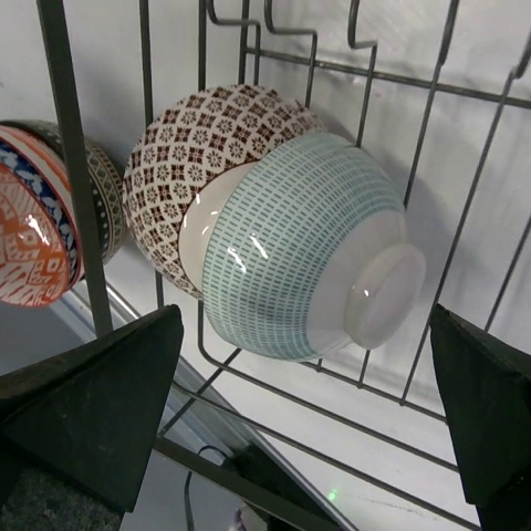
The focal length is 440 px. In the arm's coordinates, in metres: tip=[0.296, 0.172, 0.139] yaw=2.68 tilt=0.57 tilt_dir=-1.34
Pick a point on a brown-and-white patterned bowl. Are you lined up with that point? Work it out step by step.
Brown-and-white patterned bowl: pixel (211, 137)
Spot straight below the gripper: (322, 295)
Gap right in the image ≈ -0.056 m
Gap up in the image ≈ 0.052 m
Image right, in the arm's axes = (cos(yaw), sin(yaw)) = (cos(2.68), sin(2.68)) = (-0.895, 0.445)
Image up, in the arm's axes = (-sin(yaw), cos(yaw)) = (-0.445, -0.895)
Move = gap right * image right + gap up * image up = -0.056 * (-0.895, 0.445) + 0.052 * (-0.445, -0.895) = (0.027, -0.071) m
Goal = tip + move = (0.296, 0.172) + (0.027, -0.071) = (0.323, 0.101) m
Length of the move = sqrt(0.027^2 + (-0.071)^2) = 0.076 m
Lined up (within 0.02 m)? 0.076 >= 0.02, so no
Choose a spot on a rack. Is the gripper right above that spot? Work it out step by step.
Rack: pixel (91, 251)
Spot straight below the gripper: (322, 295)
Gap right in the image ≈ -0.113 m
Gap up in the image ≈ 0.002 m
Image right, in the arm's axes = (cos(yaw), sin(yaw)) = (cos(2.68), sin(2.68)) = (-0.895, 0.445)
Image up, in the arm's axes = (-sin(yaw), cos(yaw)) = (-0.445, -0.895)
Move = gap right * image right + gap up * image up = -0.113 * (-0.895, 0.445) + 0.002 * (-0.445, -0.895) = (0.100, -0.052) m
Goal = tip + move = (0.296, 0.172) + (0.100, -0.052) = (0.396, 0.120) m
Length of the move = sqrt(0.100^2 + (-0.052)^2) = 0.113 m
Lined up (within 0.02 m)? 0.113 >= 0.02, so no
